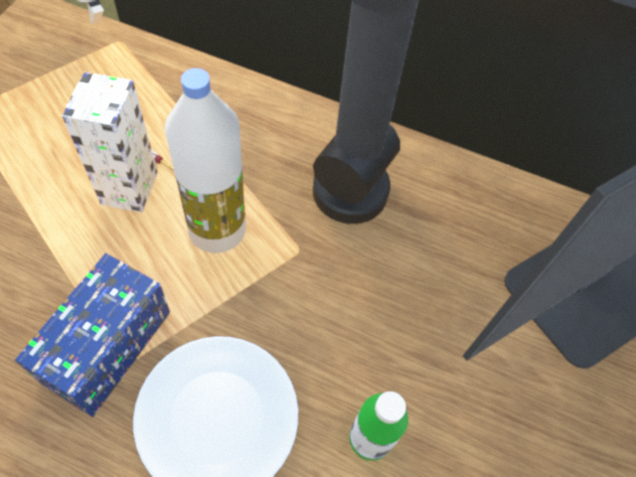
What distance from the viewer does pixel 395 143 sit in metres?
0.882

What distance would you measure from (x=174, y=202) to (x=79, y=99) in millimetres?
225

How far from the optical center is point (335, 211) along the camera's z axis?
36.20 inches

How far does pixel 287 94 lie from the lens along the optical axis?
3.506 feet

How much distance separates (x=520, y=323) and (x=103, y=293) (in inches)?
19.81

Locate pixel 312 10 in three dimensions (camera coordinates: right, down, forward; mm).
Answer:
(-11, -457, 1232)

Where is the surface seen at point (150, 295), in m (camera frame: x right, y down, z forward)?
(-0.209, 0.071, 0.762)

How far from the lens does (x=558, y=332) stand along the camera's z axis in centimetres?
86.7

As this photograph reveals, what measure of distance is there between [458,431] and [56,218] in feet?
2.134

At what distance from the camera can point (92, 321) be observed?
73.9 centimetres

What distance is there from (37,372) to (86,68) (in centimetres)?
59.2

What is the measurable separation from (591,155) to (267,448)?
881 mm

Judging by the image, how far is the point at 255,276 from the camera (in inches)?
34.98

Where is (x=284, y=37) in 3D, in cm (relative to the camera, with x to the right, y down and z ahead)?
(-7.2, -43.3, 132.2)

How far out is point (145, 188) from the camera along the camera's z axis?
0.921 m

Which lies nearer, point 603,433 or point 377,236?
point 603,433

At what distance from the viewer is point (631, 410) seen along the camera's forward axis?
2.717 ft

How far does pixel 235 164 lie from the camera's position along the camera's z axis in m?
0.753

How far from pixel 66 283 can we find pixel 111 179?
16.2 centimetres
